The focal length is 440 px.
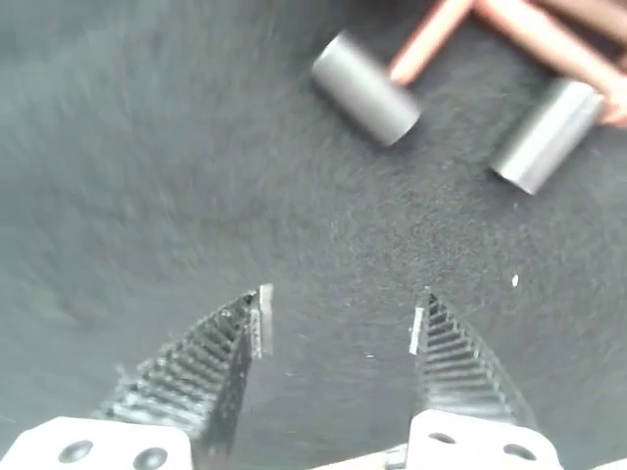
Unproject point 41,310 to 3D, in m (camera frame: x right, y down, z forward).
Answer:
(-0.095, 0.030, 0.162)

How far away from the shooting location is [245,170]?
0.462ft

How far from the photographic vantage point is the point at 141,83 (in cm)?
13.1

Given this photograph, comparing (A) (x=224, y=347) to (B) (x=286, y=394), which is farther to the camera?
(B) (x=286, y=394)

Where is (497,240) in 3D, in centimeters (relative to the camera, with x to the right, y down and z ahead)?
(6.7, 0.4, 15.4)

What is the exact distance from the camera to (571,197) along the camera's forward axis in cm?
15.0

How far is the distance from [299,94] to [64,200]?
8.3 cm

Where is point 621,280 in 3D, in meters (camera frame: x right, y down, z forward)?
(0.115, 0.019, 0.162)

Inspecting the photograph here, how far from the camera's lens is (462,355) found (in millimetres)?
98

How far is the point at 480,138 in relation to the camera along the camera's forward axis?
5.51 inches

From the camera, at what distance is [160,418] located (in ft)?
0.264

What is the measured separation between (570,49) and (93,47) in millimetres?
136

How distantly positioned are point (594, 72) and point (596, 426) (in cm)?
14.7

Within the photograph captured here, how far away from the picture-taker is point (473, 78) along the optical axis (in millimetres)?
135

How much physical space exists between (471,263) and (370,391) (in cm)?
6.4

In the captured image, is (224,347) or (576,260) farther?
(576,260)

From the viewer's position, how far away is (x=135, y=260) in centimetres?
15.3

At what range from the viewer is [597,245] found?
0.156 metres

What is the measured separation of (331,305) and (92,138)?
0.315ft

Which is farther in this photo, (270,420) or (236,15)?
(270,420)

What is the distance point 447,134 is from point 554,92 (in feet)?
0.105
